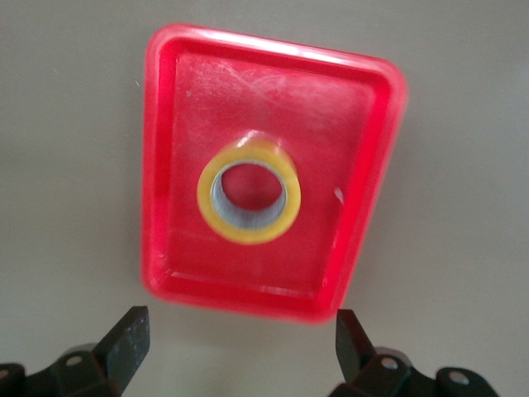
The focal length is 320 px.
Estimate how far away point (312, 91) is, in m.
0.35
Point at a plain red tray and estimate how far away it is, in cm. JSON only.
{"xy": [217, 86], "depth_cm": 35.3}
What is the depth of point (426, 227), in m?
0.41
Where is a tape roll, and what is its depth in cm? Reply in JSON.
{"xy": [245, 227], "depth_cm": 36.7}
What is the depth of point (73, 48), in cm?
34.5
